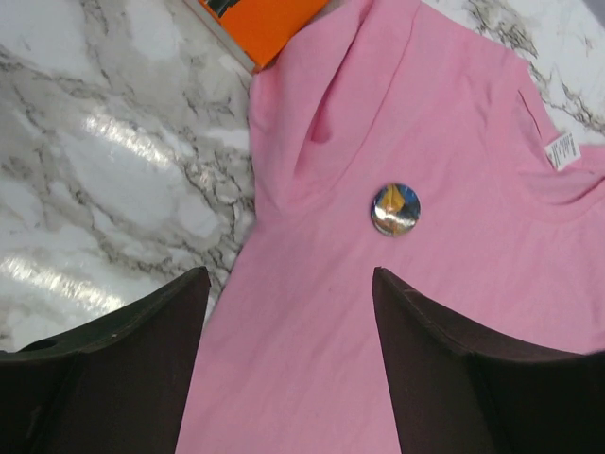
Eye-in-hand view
Teleop check — nudging the hand 10 cm forward, would it still be short of the brooch?
Yes
What distance along the pointing axis separates the jaws from the shirt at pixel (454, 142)?
18.5 cm
Is the closest approach of the TCP's axis to the brooch within 5 cm?
No
